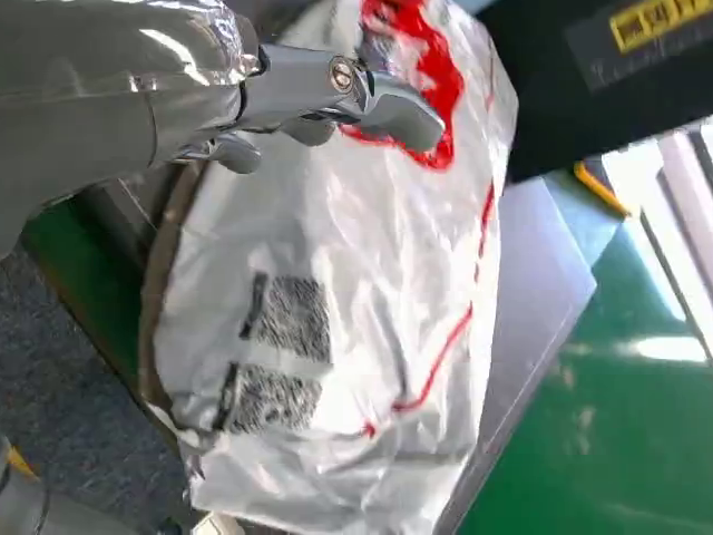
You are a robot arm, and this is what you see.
<question>I'm trying to tell which is farther from the camera, the surface at (x=35, y=320) or the surface at (x=563, y=70).</question>
<answer>surface at (x=35, y=320)</answer>
<question>Camera-to-surface at (x=683, y=113) range in m? Leave out the unit.</question>
<answer>0.35</answer>
<question>depth check: the surface at (x=154, y=473) beyond the surface at (x=215, y=260)? Answer yes or no.</question>
<answer>Yes.</answer>
<question>What is the distance between the camera and the surface at (x=548, y=242) in m? Leave out the unit.</question>
<answer>0.48</answer>
<question>Could you estimate how far the surface at (x=432, y=78) is from the camera in m? Leave out the unit.</question>
<answer>0.30</answer>
